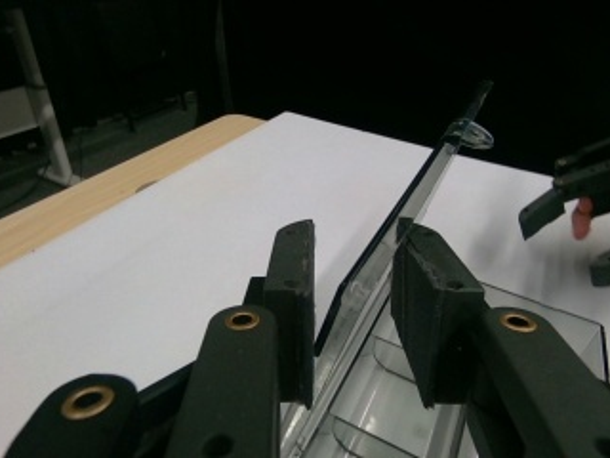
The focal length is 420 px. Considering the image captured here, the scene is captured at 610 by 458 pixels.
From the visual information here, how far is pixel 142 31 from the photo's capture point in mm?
2133

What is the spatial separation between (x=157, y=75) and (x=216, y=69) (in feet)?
3.450

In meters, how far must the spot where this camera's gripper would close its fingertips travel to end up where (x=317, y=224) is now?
0.279

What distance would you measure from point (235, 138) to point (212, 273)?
310mm

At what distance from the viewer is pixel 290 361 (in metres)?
0.081

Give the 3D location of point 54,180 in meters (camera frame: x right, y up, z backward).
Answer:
(-1.019, 0.198, -1.708)

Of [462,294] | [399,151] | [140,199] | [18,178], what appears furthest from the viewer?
[18,178]

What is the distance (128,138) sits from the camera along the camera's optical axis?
2077 millimetres

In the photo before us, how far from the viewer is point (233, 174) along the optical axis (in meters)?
0.461

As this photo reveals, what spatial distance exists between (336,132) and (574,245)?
319 millimetres

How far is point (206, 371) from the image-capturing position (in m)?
0.060

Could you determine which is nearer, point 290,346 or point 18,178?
point 290,346

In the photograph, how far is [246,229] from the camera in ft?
1.243

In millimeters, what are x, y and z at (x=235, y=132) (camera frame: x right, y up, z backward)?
(-101, 140, -607)

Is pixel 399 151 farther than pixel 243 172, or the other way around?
pixel 399 151

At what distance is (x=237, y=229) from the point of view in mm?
378

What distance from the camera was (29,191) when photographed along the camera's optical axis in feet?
5.455

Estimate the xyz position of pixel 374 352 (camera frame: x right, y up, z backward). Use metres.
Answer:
(0.046, -0.081, -0.270)

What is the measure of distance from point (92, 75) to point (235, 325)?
7.616ft

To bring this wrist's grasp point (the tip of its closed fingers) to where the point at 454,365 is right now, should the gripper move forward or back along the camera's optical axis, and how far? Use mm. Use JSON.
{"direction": "back", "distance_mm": 35}

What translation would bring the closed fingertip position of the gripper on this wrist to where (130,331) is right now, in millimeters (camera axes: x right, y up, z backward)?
(-129, -60, -165)

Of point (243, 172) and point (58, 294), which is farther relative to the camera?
point (243, 172)

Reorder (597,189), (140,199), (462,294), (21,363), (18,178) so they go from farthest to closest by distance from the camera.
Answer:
1. (18,178)
2. (140,199)
3. (597,189)
4. (21,363)
5. (462,294)

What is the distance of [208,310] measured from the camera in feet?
0.975

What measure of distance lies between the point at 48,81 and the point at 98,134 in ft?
1.024

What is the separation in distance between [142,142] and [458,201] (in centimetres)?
192.8

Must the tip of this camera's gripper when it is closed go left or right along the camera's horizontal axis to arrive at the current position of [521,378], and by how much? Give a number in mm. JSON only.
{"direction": "right", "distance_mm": 17}
